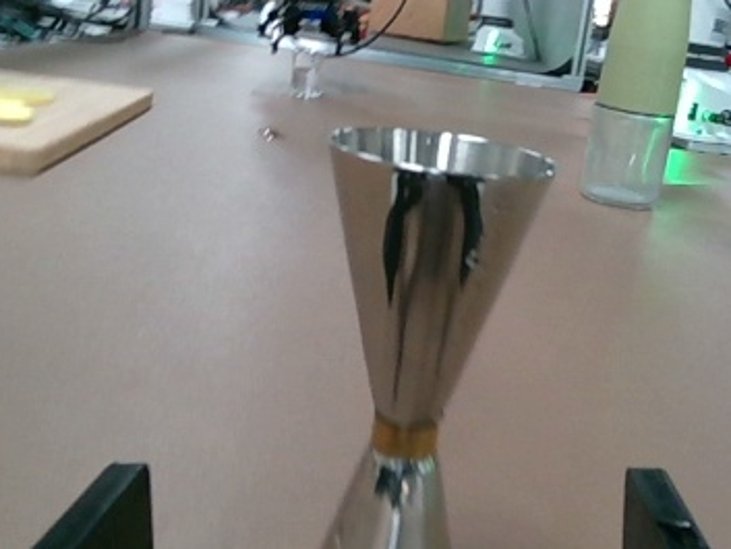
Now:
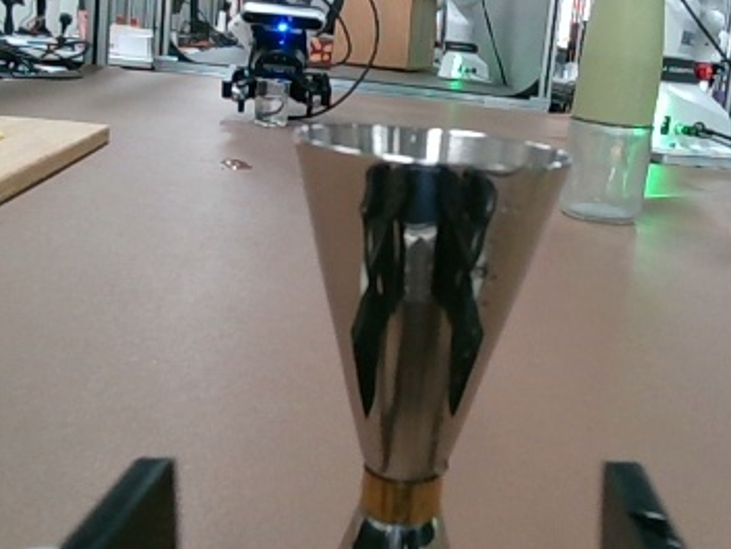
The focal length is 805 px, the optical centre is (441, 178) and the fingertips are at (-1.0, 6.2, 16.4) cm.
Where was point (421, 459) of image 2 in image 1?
[422, 408]
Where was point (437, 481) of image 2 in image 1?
[435, 428]
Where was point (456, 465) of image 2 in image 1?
[452, 418]
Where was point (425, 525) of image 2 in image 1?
[423, 461]
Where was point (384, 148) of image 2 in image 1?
[402, 152]
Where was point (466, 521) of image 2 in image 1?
[461, 466]
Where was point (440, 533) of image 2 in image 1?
[434, 467]
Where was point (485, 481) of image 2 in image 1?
[484, 438]
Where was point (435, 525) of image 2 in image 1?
[431, 462]
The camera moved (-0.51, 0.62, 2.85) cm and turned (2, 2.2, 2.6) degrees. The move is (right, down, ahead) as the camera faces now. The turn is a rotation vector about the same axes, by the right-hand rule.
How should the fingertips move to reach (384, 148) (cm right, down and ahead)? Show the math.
Same point in image 1: (402, 152)
Lens distortion: small
Corrected for the turn = (402, 152) rotated by (-2, -2.2, -2.6) degrees = (370, 183)
Shift in y = 183 − 148 = 35 px
Pixels from centre = 183 − 178 = 5 px
Depth = (focal length × move down − pixels from centre × move ahead) ÷ shift = (805 × 0.62 − 5 × 2.85) ÷ 35 = (499.1 − 14.25) ÷ 35 = 484.85 ÷ 35 = 13.9 cm
Right of the camera = (x − centre x) × depth ÷ focal length = (384 − 441) × 13.9 ÷ 805 = -1.0 cm
Down from the camera = (y − centre y) × depth ÷ focal length = (148 − 178) × 13.9 ÷ 805 = -0.5 cm
Offset = (right, down, depth) − fingertips = (-1.0, -0.5, 13.9) − (-1.0, 6.2, 16.4) = (0.0, -6.7, -2.5) cm
Between the fingers? no
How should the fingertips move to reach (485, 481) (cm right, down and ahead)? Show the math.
Same point in image 1: (484, 438)
Lens distortion: small
Corrected for the turn = (484, 438) rotated by (-2, -2.2, -2.6) degrees = (466, 467)
Shift in x = 466 − 485 = -19 px
Pixels from centre = 466 − 441 = 25 px
Depth = (focal length × move right − pixels from centre × move ahead) ÷ shift = (805 × (-0.51) − 25 × 2.85) ÷ (-19) = (-410.55 − 71.25) ÷ (-19) = -481.8 ÷ (-19) = 25.4 cm
Right of the camera = (x − centre x) × depth ÷ focal length = (485 − 441) × 25.4 ÷ 805 = 1.4 cm
Down from the camera = (y − centre y) × depth ÷ focal length = (481 − 178) × 25.4 ÷ 805 = 9.6 cm
Offset = (right, down, depth) − fingertips = (1.4, 9.6, 25.4) − (-1.0, 6.2, 16.4) = (2.4, 3.4, 9.0) cm
Between the fingers? no
